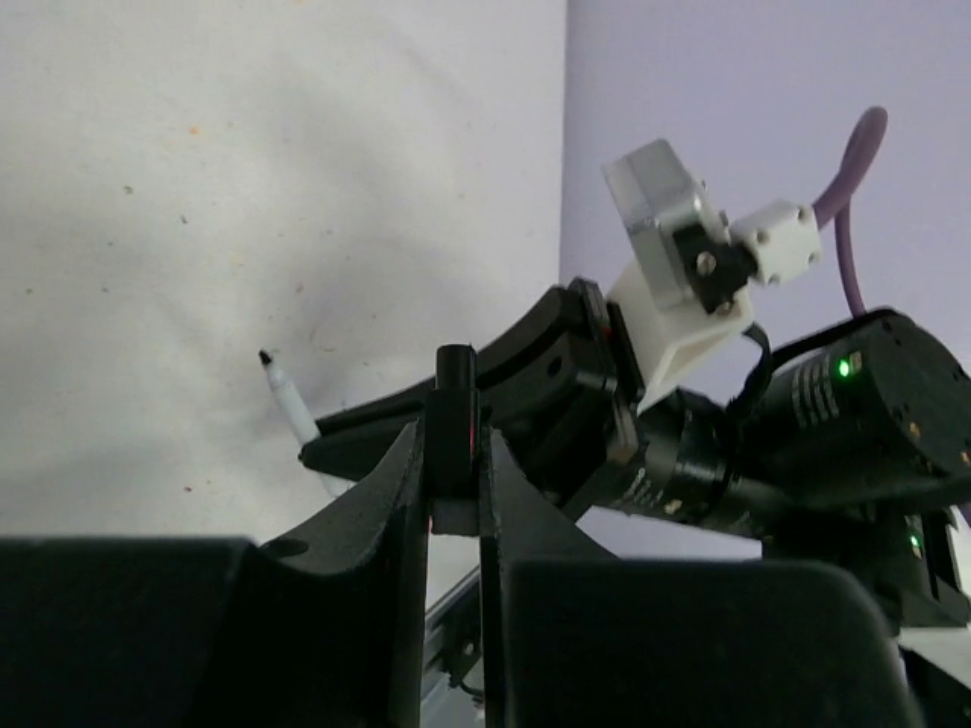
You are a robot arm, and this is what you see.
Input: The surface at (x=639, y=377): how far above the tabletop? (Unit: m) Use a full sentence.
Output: Relative to the tabletop, the height of the surface at (x=639, y=377) is 0.188 m.
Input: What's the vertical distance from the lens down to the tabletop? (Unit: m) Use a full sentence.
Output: The camera is 0.217 m above the tabletop.
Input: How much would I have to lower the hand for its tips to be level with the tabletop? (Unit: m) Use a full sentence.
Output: The tool tip's height over the tabletop is 0.155 m.
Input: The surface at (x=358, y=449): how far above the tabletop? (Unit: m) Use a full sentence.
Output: Relative to the tabletop, the height of the surface at (x=358, y=449) is 0.084 m.
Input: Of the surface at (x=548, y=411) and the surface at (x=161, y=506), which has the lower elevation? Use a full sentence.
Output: The one that's lower is the surface at (x=161, y=506).
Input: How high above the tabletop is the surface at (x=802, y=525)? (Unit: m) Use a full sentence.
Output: Measured up from the tabletop, the surface at (x=802, y=525) is at 0.250 m.
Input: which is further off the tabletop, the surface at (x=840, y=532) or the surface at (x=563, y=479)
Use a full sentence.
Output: The one that's higher is the surface at (x=840, y=532).
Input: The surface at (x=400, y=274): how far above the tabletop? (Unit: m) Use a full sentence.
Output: Measured up from the tabletop, the surface at (x=400, y=274) is at 0.000 m.
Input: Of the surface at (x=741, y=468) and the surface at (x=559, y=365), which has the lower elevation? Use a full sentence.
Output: Of the surface at (x=741, y=468) and the surface at (x=559, y=365), the surface at (x=559, y=365) is lower.
